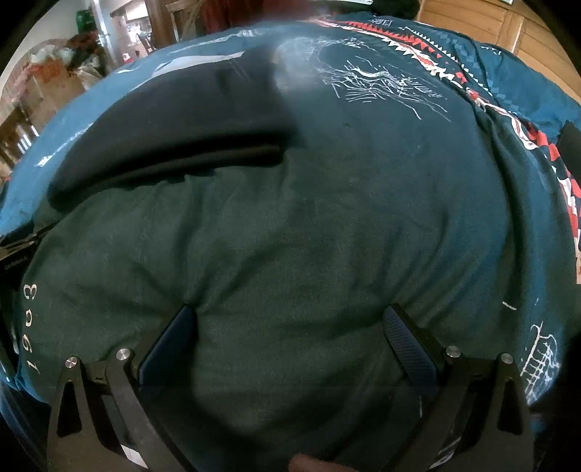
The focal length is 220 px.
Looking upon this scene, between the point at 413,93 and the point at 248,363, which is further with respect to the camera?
the point at 413,93

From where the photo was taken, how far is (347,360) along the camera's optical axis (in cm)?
9.2

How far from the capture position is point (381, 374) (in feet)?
0.286

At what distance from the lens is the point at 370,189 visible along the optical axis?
12.7 cm

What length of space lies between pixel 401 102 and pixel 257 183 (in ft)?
0.564

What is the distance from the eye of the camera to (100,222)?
125 millimetres

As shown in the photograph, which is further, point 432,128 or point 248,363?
point 432,128

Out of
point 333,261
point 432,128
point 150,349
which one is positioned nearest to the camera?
point 150,349

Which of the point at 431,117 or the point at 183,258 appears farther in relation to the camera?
the point at 431,117

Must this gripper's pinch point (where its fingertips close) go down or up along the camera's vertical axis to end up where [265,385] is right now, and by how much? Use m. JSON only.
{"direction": "down", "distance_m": 0.029}

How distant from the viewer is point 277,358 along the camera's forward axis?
9.3 cm

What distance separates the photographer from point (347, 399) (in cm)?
8.3

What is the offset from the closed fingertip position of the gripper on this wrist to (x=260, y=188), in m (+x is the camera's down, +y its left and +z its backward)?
(-0.070, 0.018, -0.002)

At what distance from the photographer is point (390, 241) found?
0.370 feet

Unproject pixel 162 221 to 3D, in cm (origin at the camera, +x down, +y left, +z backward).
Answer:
(-1.4, 7.9, -12.2)

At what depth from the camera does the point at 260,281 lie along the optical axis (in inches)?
4.26

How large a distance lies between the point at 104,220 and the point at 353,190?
18.1cm

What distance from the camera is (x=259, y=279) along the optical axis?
0.357 feet

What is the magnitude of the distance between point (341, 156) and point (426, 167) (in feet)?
0.216

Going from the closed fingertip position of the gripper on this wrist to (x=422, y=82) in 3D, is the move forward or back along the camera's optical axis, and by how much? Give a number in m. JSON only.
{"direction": "forward", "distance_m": 0.064}

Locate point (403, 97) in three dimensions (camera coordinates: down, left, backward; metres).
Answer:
(-0.154, -0.121, -0.171)

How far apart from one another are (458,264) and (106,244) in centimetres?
23.1

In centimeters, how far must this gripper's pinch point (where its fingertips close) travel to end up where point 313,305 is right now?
3.1

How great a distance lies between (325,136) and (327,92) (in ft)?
0.258

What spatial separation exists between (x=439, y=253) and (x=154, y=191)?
19.1cm

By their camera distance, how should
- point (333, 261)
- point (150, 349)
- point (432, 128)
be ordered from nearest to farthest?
point (150, 349)
point (333, 261)
point (432, 128)

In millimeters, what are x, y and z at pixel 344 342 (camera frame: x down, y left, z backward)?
(47, -26, -96)
